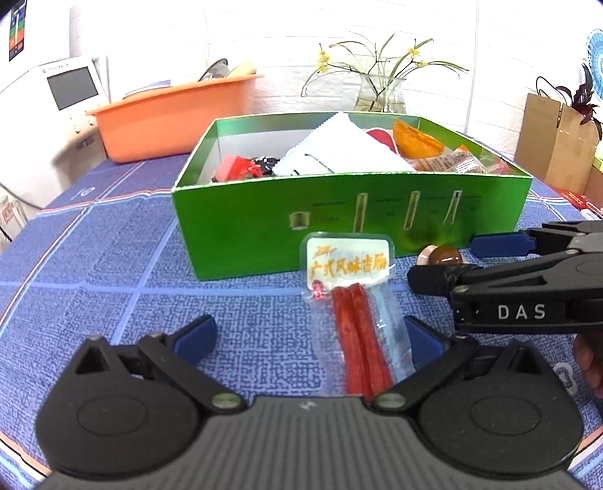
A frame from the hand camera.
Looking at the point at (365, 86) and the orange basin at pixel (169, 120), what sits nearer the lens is the orange basin at pixel (169, 120).
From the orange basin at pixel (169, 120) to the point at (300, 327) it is 38.7 cm.
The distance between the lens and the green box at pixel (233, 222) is 15.9 cm.
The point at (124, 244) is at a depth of 21.7 cm.
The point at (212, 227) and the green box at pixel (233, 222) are 1.3 cm apart.
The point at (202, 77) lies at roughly 35.0 cm from the camera.
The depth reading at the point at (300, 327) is 15.6 cm.
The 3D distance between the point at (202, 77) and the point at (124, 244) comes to 29.4 cm.
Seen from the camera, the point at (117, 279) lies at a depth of 18.2 cm.
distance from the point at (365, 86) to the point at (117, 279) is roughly 53.1 cm
